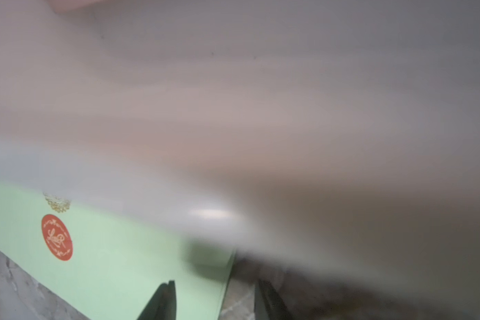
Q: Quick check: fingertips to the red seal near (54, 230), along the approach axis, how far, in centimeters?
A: 5.1 cm
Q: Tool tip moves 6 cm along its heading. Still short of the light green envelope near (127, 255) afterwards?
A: Nope
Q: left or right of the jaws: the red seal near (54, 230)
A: Left
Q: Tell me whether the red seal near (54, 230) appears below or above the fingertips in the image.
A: Above
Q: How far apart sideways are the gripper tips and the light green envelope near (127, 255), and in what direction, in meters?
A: 0.048 m to the left
